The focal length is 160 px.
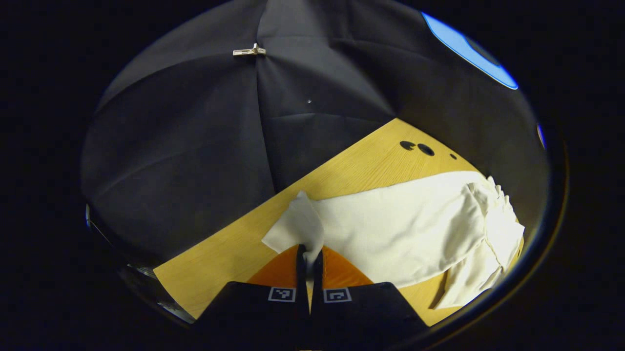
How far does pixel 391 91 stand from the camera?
14.42 inches

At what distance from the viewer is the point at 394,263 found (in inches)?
6.14

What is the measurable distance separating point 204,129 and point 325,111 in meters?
0.396

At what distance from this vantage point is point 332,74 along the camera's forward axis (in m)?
0.372

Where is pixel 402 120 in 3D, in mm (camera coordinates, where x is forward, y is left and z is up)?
(443, -319, 236)

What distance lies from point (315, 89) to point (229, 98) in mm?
267

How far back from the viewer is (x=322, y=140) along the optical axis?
1.794 feet

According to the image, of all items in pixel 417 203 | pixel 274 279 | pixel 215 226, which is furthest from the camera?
pixel 215 226

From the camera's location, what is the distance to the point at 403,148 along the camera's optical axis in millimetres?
323

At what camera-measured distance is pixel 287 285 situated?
7.4 centimetres

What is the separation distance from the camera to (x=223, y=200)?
0.519 m

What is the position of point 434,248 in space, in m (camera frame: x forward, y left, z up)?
(0.161, -0.189, -0.119)

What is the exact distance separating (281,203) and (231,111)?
1.202ft

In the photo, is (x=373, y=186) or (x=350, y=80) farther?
(x=350, y=80)

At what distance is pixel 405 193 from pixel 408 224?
6.6 centimetres

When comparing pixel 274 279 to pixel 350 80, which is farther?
pixel 350 80

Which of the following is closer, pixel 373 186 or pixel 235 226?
pixel 235 226

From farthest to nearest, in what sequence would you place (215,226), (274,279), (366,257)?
(215,226) → (366,257) → (274,279)

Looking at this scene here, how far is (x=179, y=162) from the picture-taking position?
361mm

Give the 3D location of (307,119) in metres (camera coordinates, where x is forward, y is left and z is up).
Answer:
(0.492, 0.012, 0.233)

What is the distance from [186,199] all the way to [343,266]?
0.574m

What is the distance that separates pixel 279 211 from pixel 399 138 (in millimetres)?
358

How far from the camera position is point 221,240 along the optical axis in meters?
0.179
